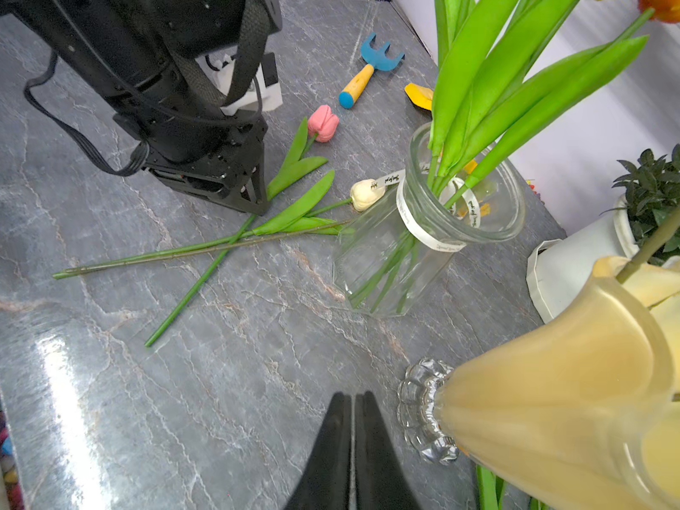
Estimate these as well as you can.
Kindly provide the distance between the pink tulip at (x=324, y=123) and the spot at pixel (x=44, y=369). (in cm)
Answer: 35.8
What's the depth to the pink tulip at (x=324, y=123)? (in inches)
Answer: 15.2
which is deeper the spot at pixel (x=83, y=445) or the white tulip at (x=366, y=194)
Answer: white tulip at (x=366, y=194)
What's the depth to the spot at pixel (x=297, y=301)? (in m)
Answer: 0.307
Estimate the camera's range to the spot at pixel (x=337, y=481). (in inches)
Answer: 2.4
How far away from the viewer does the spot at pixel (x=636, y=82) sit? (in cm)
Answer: 37.5
